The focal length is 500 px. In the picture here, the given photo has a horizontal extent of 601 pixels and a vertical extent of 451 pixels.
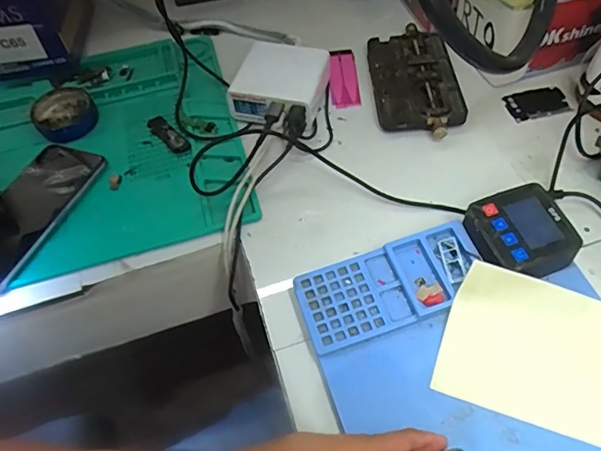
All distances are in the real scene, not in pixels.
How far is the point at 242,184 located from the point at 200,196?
4.1cm

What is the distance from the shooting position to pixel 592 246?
1.339 feet

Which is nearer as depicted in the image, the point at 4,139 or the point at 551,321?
the point at 551,321

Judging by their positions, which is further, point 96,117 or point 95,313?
point 96,117

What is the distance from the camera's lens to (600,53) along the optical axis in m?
0.472

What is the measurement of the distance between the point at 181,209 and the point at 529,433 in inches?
13.29

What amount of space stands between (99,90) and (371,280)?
391mm

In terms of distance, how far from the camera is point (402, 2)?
660 millimetres

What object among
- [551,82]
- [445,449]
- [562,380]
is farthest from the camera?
[551,82]

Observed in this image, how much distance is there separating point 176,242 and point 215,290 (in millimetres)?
72

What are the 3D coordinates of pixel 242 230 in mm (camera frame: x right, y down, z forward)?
(-51, 5, 450)

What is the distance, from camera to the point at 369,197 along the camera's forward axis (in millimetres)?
461

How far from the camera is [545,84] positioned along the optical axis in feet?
1.724

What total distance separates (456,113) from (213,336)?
836mm

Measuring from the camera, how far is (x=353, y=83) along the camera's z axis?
0.551 metres

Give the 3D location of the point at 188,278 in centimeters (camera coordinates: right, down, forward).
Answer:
(-10.4, 5.0, 47.4)

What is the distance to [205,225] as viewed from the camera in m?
0.455

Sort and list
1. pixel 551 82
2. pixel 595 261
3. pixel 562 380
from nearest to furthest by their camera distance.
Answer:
pixel 562 380 → pixel 595 261 → pixel 551 82

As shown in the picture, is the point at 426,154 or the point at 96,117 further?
the point at 96,117

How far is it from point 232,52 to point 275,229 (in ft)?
0.901

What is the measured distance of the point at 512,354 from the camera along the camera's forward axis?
369 mm

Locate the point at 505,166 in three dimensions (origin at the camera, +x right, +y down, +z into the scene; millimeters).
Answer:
(196, -56, 464)

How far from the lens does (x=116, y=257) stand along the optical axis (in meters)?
0.454
